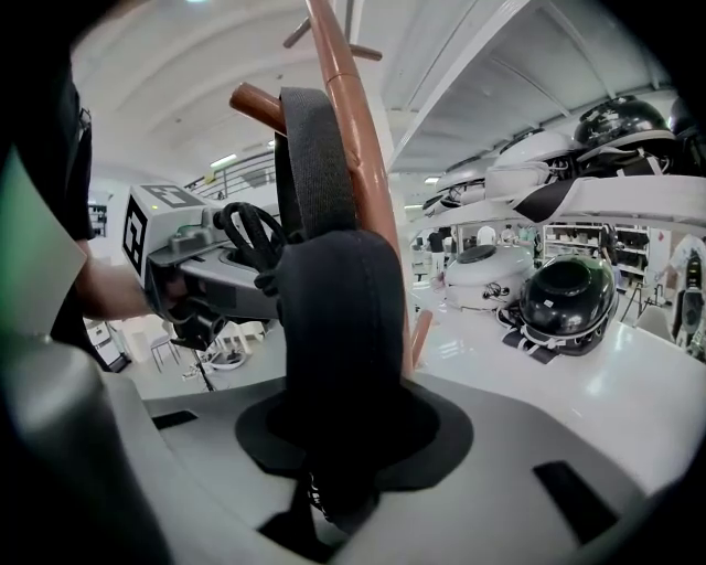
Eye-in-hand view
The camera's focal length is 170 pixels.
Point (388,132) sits 43.2 in from the camera.
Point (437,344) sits 21.6 in from the camera.
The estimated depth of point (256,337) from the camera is 90.8 in.
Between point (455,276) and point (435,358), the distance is 15.8 in.
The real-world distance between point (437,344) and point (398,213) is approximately 41.4 in.
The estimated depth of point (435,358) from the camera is 19.2 in.
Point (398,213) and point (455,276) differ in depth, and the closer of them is point (455,276).
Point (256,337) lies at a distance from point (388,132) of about 118.1 in.
